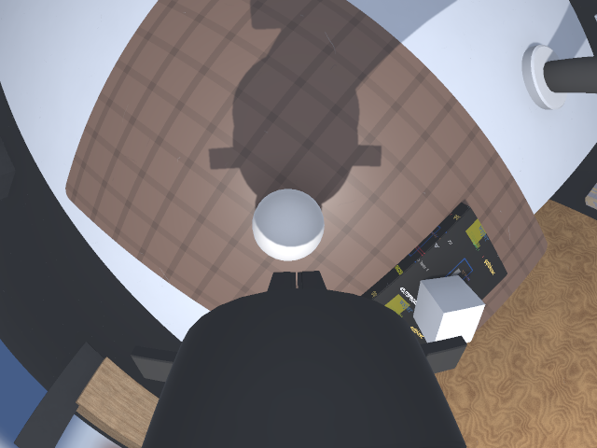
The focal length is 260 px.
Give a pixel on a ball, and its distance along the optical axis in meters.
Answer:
(287,224), 0.211 meters

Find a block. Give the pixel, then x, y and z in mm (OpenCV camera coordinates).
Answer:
(447, 309), at (149, 85, 226)

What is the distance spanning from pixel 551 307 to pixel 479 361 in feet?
0.675

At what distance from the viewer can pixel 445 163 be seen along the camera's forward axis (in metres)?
0.256

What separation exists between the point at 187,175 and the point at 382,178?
0.207 meters

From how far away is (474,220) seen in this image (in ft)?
0.839

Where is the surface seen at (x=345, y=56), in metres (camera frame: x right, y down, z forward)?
(0.046, -0.164, 0.221)

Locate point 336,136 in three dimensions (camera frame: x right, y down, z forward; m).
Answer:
(0.037, -0.086, 0.249)

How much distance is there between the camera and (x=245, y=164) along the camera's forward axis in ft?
0.848

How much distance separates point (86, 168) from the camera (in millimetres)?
255

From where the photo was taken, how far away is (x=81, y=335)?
1399 mm

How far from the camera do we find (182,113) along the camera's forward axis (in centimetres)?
23.9

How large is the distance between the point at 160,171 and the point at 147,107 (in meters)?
0.073

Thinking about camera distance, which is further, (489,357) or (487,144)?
(489,357)

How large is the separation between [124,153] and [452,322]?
1.324 feet

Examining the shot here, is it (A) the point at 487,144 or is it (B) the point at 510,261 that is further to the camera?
(B) the point at 510,261

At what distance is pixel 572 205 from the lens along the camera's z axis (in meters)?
1.045

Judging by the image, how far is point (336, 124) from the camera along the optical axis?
0.245 metres

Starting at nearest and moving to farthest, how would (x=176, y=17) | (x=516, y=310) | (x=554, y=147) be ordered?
(x=176, y=17)
(x=554, y=147)
(x=516, y=310)

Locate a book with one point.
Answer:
(440,259)
